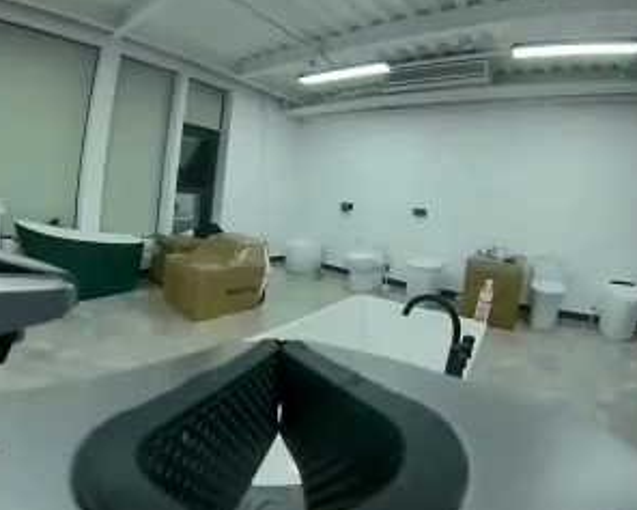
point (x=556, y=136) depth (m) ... 3.15
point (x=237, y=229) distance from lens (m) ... 4.59
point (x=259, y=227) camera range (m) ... 4.90
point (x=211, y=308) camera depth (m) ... 2.76
